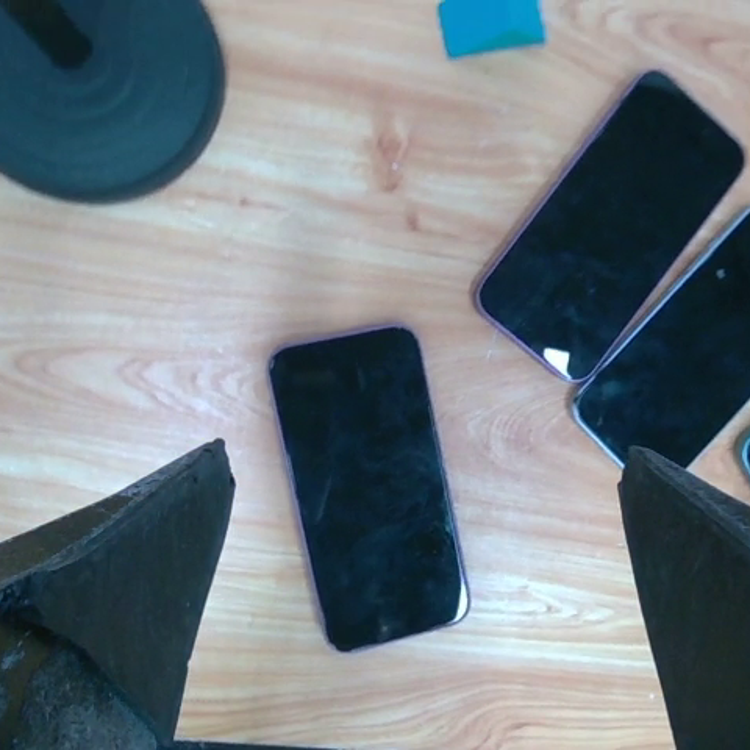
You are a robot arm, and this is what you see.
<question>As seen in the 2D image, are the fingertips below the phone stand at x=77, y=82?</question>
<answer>Yes.</answer>
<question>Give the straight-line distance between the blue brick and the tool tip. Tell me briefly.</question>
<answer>About 24.5cm straight-line.</answer>
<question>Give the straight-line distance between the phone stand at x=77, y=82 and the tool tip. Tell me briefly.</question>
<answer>About 23.0cm straight-line.</answer>
